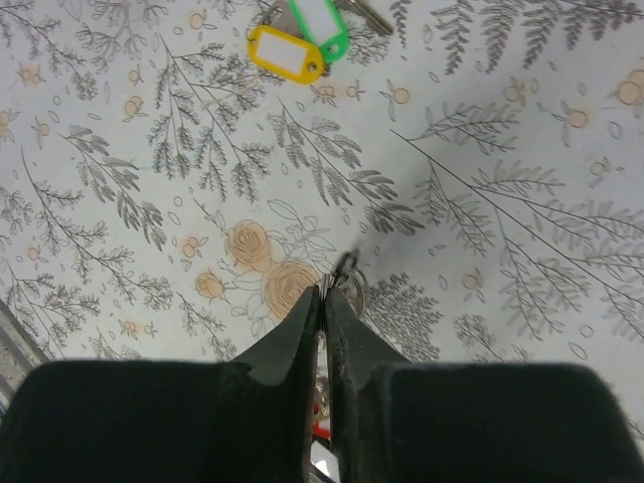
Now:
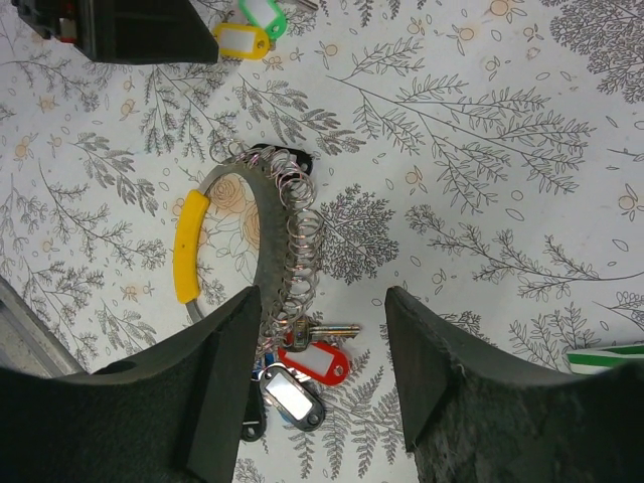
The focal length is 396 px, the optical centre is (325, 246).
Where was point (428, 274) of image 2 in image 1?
hidden
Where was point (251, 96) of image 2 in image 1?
[290, 131]
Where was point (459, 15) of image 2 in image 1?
[575, 90]
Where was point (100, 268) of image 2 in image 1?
[95, 293]
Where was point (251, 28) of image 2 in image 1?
[301, 42]
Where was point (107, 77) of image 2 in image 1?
[107, 59]
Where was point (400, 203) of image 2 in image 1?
[451, 308]
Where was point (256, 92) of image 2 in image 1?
[297, 127]
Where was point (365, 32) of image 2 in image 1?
[449, 83]
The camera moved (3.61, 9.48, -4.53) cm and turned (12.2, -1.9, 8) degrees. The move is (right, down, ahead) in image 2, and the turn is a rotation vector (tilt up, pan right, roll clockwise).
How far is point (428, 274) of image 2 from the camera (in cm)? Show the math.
In image 1: hidden, so can't triangulate
Estimated depth ≈ 23.9 cm
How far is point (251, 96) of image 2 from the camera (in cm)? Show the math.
In image 1: (290, 131)
Lens distortion: small
Corrected for the turn = (290, 131) rotated by (-12.2, 1.9, -8) degrees = (295, 223)
Shift in y = 223 − 96 = 127 px
Pixels from centre = 223 − 246 = -23 px
Depth = (focal length × move down − pixels from centre × move ahead) ÷ shift = (396 × 9.48 − (-23) × (-4.53)) ÷ 127 = (3754.08 − 104.19) ÷ 127 = 3649.89 ÷ 127 = 28.7 cm
